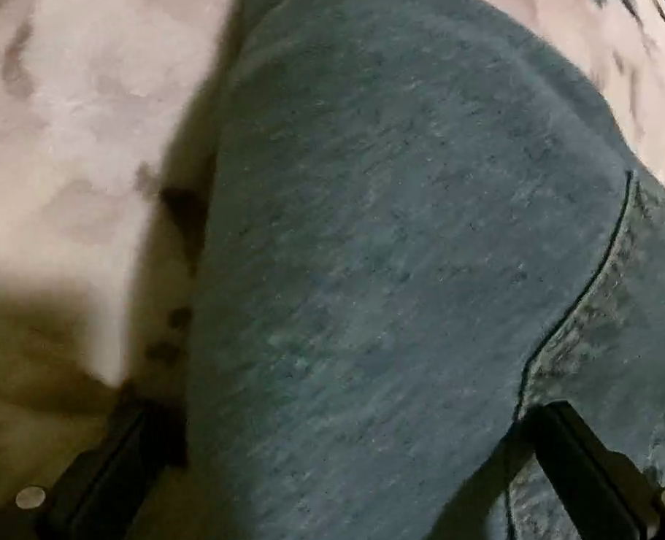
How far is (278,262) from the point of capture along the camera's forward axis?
3.19 inches

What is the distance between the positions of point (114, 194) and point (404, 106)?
0.235 ft

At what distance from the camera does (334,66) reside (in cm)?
8.3

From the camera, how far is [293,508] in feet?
0.250

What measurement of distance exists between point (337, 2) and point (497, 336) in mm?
84

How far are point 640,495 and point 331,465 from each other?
0.206 feet

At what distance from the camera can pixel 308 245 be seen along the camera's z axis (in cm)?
8.1

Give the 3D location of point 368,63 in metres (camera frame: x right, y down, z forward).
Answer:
(0.007, -0.042, 0.084)

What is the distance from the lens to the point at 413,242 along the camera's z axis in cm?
8.8

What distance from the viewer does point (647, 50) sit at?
7.42 inches

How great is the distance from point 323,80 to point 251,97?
16mm

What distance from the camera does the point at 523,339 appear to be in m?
0.105

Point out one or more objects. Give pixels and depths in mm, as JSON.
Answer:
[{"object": "floral blanket", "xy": [17, 33], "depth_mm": 80}]

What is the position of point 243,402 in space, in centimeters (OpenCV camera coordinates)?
(-1.6, 2.4, 7.8)

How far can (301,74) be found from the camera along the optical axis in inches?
3.31
